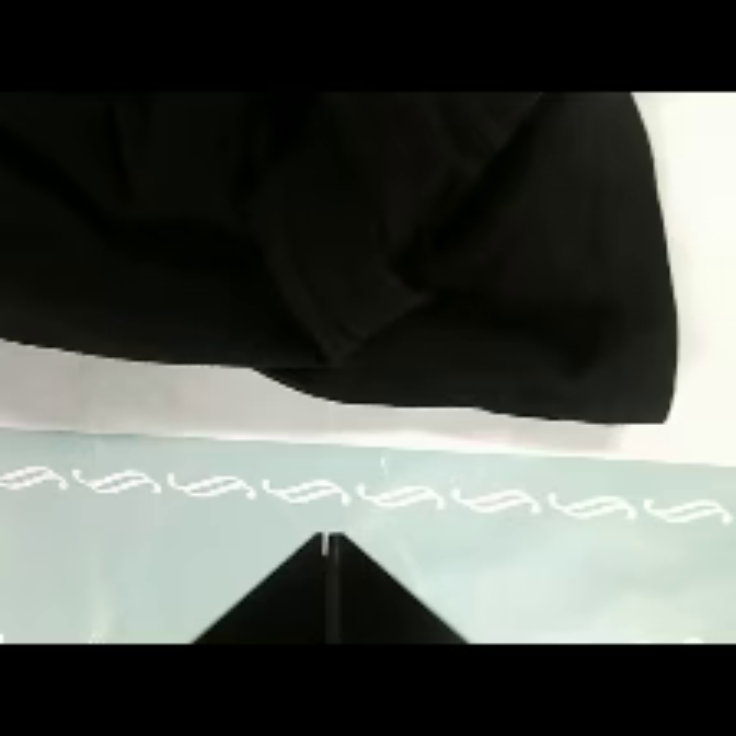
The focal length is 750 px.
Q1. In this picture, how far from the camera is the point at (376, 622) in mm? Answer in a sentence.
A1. The estimated depth of the point at (376, 622) from the camera is 138 mm.

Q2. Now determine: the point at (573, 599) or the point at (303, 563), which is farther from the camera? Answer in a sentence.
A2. Between the point at (573, 599) and the point at (303, 563), the greater distance from the camera belongs to the point at (573, 599).

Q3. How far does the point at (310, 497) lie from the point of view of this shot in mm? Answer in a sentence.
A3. Measured from the camera, the point at (310, 497) is 294 mm away.

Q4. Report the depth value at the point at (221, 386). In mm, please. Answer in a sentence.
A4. In camera coordinates, the point at (221, 386) has a depth of 281 mm.

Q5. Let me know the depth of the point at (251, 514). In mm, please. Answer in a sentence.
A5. Along the camera's viewing axis, the point at (251, 514) is 297 mm out.

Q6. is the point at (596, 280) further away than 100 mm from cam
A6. yes

